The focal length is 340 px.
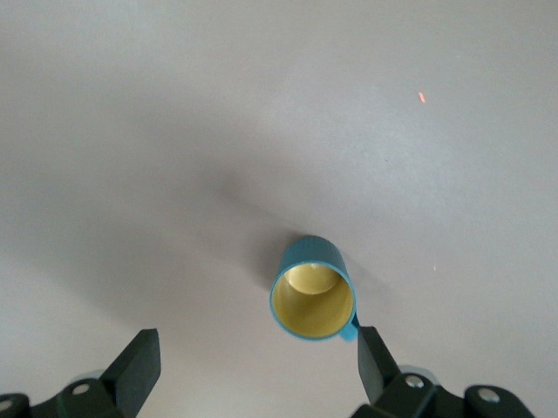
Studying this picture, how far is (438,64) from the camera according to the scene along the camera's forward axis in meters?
0.348

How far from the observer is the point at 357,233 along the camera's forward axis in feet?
1.284

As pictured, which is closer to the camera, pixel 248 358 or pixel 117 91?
pixel 117 91

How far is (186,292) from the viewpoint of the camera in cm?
42.9

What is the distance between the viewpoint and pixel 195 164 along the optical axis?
0.396m

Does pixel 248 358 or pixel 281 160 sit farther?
pixel 248 358

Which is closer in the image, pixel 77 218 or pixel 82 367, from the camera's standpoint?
pixel 77 218

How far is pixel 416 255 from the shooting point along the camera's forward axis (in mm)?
389

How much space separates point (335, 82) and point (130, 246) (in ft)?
1.036

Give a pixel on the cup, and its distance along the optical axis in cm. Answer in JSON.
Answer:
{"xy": [313, 300], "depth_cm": 38.4}

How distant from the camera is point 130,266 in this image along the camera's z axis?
42.9 cm

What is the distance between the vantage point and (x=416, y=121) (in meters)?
0.361

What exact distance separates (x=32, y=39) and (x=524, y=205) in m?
0.586

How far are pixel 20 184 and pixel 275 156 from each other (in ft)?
1.073

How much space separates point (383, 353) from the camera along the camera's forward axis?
122 millimetres

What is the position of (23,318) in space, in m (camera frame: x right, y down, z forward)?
(-0.357, 0.149, 0.462)

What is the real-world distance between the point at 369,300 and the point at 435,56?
281mm

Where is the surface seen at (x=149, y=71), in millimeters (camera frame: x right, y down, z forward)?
(-150, -158, 381)
